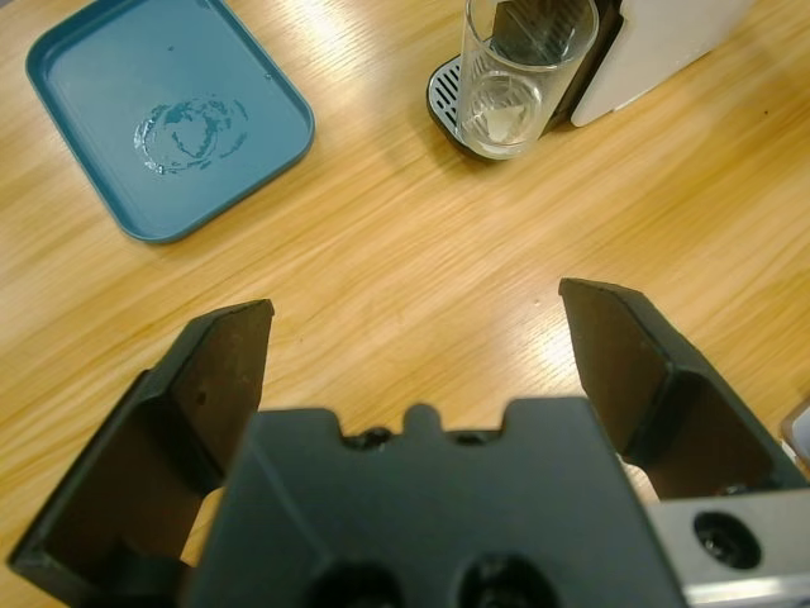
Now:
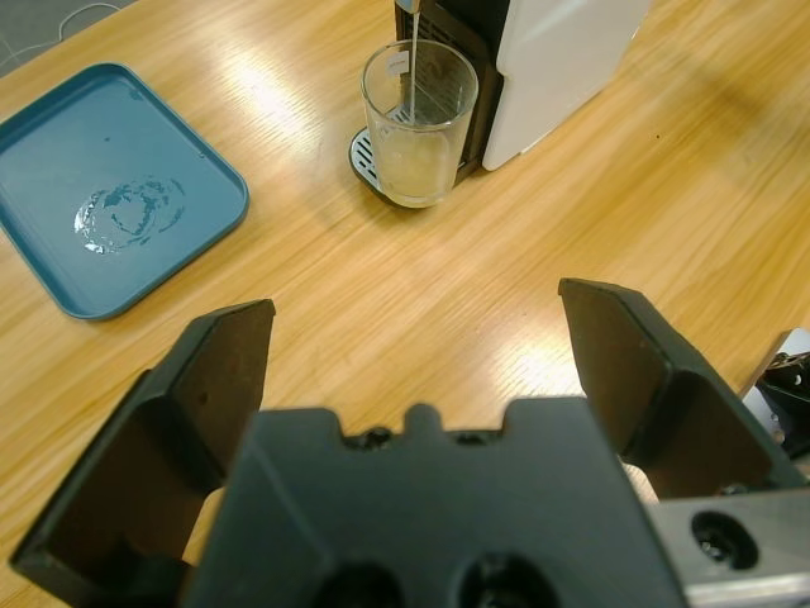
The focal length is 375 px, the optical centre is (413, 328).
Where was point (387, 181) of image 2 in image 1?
[466, 126]
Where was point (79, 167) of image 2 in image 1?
[140, 77]
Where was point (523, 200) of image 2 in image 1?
[608, 165]
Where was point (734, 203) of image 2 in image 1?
out of view
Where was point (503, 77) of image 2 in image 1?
[622, 20]
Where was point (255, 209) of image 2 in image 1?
[319, 143]
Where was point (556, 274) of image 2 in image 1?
[632, 252]
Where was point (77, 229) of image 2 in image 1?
[137, 145]
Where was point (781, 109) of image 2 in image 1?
out of view
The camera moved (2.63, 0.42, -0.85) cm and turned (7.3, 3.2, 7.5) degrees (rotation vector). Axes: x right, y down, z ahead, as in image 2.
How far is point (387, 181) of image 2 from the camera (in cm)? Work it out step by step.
Same point in image 1: (466, 126)
Lens distortion: small
Without the rotation = (466, 126) rotated by (-7.3, -3.2, -7.5) degrees = (420, 181)
Disparity in x = 420 - 387 = 33 px
Pixels from centre = 420 - 413 = 7 px
Depth = (focal length * move right - pixels from centre * move ahead) / disparity = (375 * 2.63 - 7 * (-0.85)) / 33 = (986.25 - (-5.95)) / 33 = 992.2 / 33 = 30.1 cm
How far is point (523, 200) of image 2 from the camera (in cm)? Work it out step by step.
Same point in image 1: (608, 165)
Lens distortion: small
Without the rotation = (608, 165) rotated by (-7.3, -3.2, -7.5) degrees = (556, 202)
Disparity in x = 556 - 523 = 33 px
Pixels from centre = 556 - 413 = 143 px
Depth = (focal length * move right - pixels from centre * move ahead) / disparity = (375 * 2.63 - 143 * (-0.85)) / 33 = (986.25 - (-121.55)) / 33 = 1107.8 / 33 = 33.6 cm
